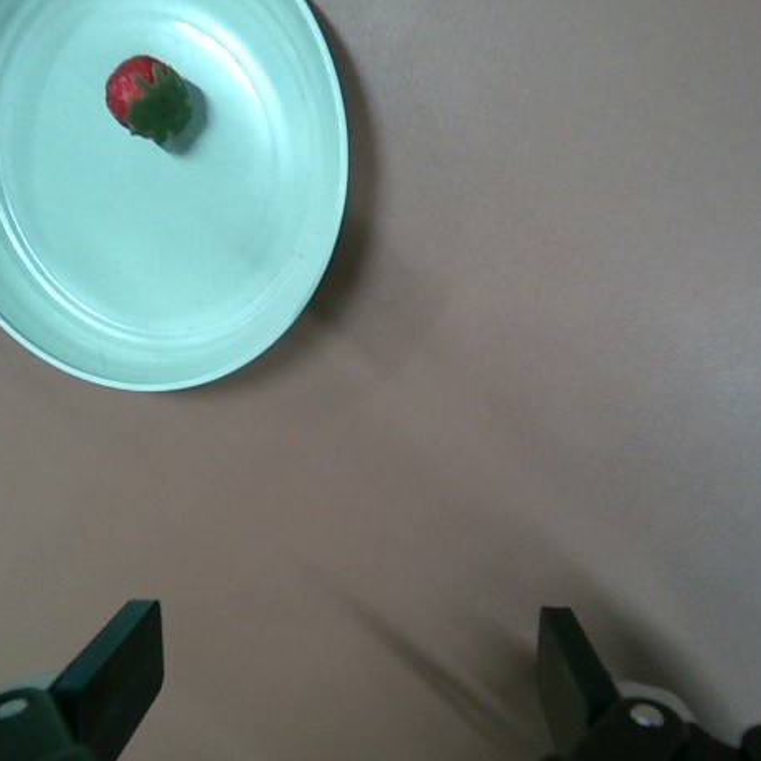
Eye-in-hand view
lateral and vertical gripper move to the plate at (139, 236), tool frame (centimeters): left 11 and up 13
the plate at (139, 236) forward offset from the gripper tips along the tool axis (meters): 0.14
